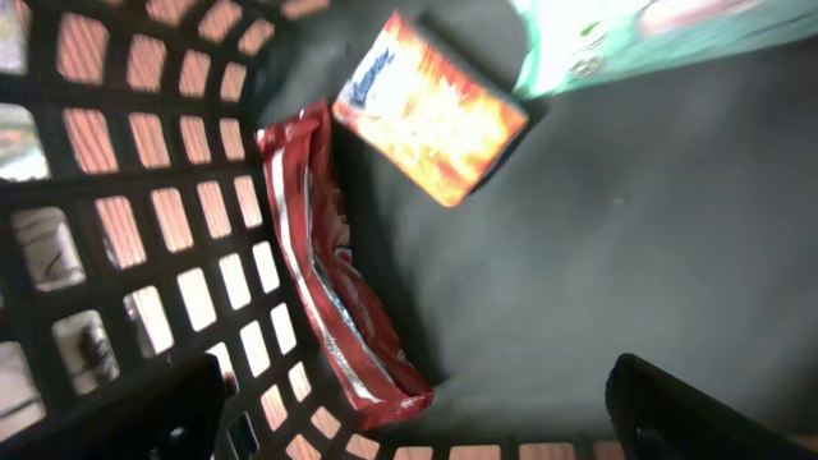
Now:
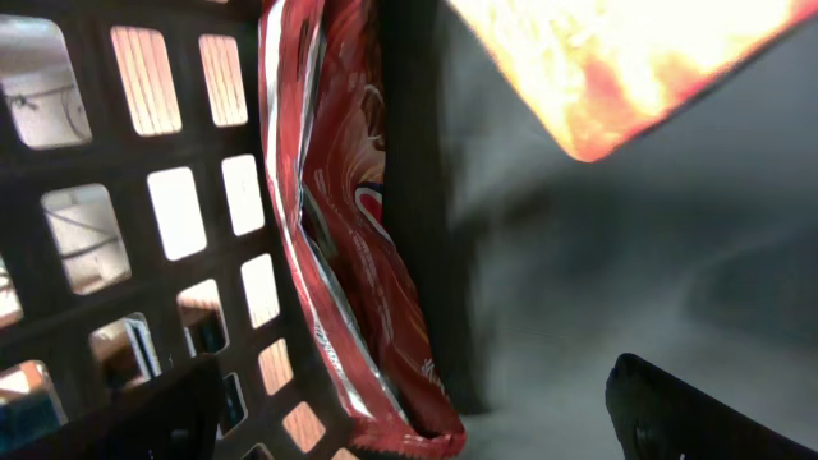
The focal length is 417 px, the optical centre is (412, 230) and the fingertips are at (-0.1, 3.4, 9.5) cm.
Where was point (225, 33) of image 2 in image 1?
[245, 173]
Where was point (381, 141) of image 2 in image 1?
[345, 218]
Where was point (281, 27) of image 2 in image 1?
[283, 167]
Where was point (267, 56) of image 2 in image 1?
[274, 183]
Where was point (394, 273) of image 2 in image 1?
[368, 295]
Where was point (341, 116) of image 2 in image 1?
[323, 209]
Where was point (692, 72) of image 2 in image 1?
[481, 159]
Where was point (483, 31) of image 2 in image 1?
[389, 155]
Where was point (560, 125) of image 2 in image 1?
[435, 191]
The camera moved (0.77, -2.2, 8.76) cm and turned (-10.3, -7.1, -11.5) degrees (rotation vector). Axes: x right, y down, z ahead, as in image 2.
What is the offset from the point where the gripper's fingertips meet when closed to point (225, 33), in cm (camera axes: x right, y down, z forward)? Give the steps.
Same point in image 1: (245, 173)
Lens distortion: small
Corrected for the turn = (245, 173) rotated by (10.3, 7.1, 11.5) degrees = (318, 70)
Parallax in x = 318 - 225 = 93 px
Pixels from centre = 318 - 412 = -94 px
Depth = (focal length · move right - pixels from centre · move ahead) / parallax = (417 · 0.77 - (-94) · 8.76) / 93 = (321.09 - (-823.44)) / 93 = 1144.53 / 93 = 12.3 cm
Right of the camera = (x - centre x) · depth / focal length = (225 - 412) · 12.3 / 417 = -5.5 cm
Down from the camera = (y - centre y) · depth / focal length = (33 - 230) · 12.3 / 417 = -5.8 cm
Offset = (right, down, depth) - fingertips = (-5.5, -5.8, 12.3) - (-0.1, 3.4, 9.5) = (-5.4, -9.2, 2.8) cm
Between the fingers? no
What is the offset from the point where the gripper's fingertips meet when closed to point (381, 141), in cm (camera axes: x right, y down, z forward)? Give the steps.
Same point in image 1: (345, 218)
Lens distortion: small
Corrected for the turn = (345, 218) rotated by (10.3, 7.1, 11.5) degrees = (407, 135)
Parallax in x = 407 - 381 = 26 px
Pixels from centre = 407 - 412 = -5 px
Depth = (focal length · move right - pixels from centre · move ahead) / parallax = (417 · 0.77 - (-5) · 8.76) / 26 = (321.09 - (-43.8)) / 26 = 364.89 / 26 = 14.0 cm
Right of the camera = (x - centre x) · depth / focal length = (381 - 412) · 14.0 / 417 = -1.0 cm
Down from the camera = (y - centre y) · depth / focal length = (141 - 230) · 14.0 / 417 = -3.0 cm
Offset = (right, down, depth) - fingertips = (-1.0, -3.0, 14.0) - (-0.1, 3.4, 9.5) = (-0.9, -6.4, 4.5) cm
Between the fingers? no
